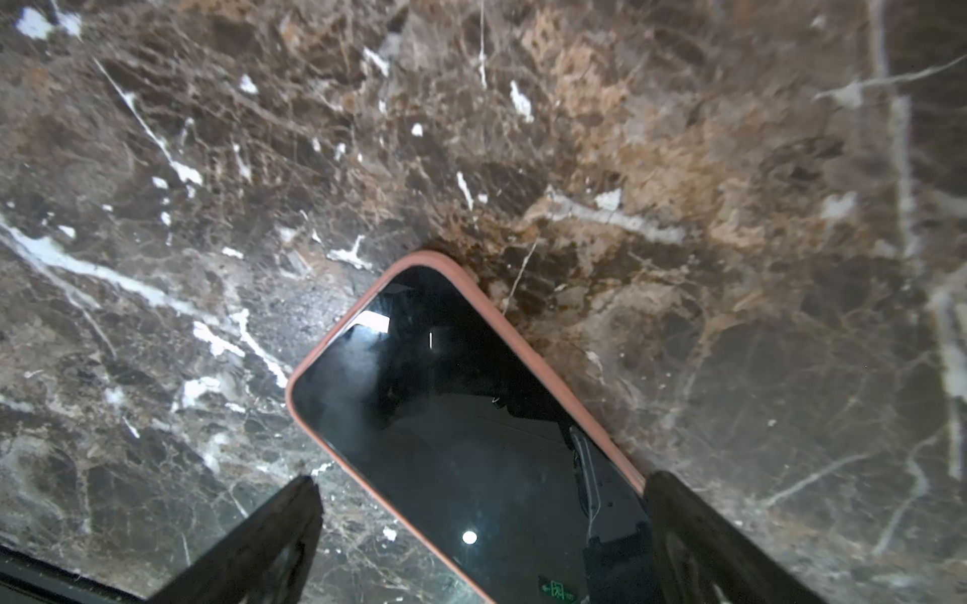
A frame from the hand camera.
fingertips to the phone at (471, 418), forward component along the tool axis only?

21 millimeters.

